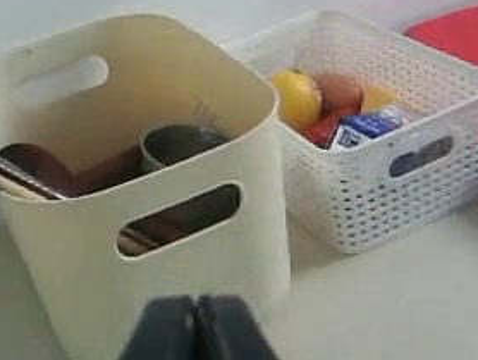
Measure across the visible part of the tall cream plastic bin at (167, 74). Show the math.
True span ≈ 15.9 cm
Edge pixels: (10, 228), (276, 131)
Span in pixels = √((276 − 10)² + (228 − 131)²) = 283 px
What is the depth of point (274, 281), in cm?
52.8
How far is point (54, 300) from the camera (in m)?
0.493
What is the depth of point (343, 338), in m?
0.516
